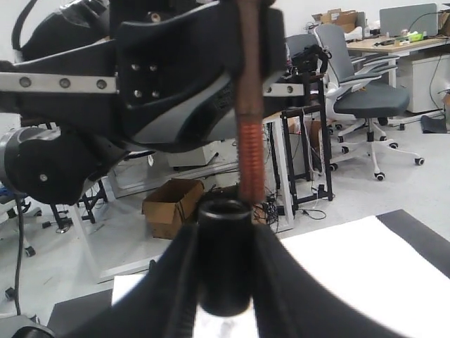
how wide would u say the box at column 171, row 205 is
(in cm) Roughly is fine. 42 cm.
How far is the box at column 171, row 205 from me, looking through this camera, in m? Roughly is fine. 2.11 m.
